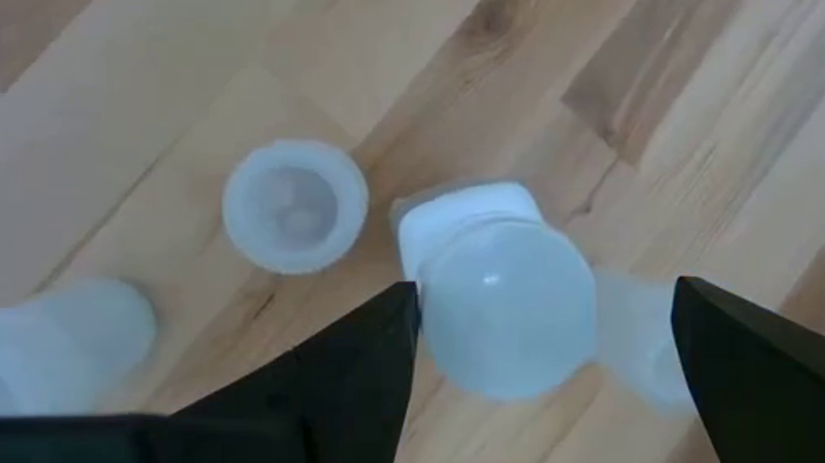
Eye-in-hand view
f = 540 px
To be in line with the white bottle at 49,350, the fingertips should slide 11 cm to the left.
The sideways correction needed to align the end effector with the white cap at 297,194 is 6 cm to the left.
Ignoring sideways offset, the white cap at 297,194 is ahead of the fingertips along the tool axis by 2 cm.
